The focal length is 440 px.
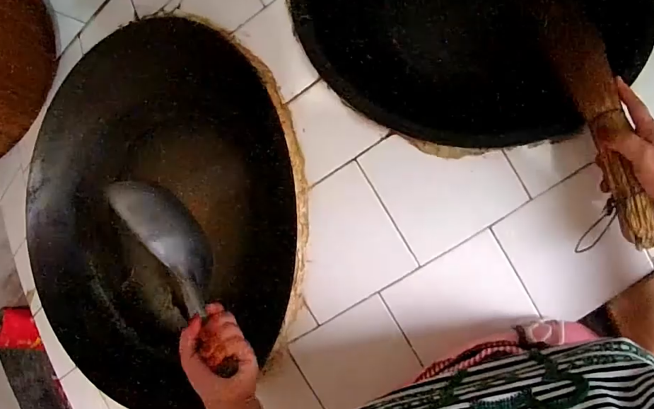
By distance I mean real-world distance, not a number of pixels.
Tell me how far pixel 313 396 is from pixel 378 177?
0.299m

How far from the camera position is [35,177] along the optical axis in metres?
0.744

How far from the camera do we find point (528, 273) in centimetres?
45.0

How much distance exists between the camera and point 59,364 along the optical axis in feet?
2.427

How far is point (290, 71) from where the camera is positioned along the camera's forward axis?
55.1 centimetres

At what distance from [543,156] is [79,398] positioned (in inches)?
36.53

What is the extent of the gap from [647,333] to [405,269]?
303 millimetres

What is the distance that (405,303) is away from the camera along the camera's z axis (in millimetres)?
502

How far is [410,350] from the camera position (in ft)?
1.650

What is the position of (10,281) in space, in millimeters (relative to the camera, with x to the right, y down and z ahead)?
(-1420, 312, 1531)

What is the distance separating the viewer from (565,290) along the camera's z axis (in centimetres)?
43.4

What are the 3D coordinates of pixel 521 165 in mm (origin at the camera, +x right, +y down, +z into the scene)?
(216, -45, 455)

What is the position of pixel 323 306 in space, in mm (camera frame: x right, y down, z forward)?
(-6, 126, 536)

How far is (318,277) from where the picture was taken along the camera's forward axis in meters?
0.541

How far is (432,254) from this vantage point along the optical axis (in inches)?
19.22
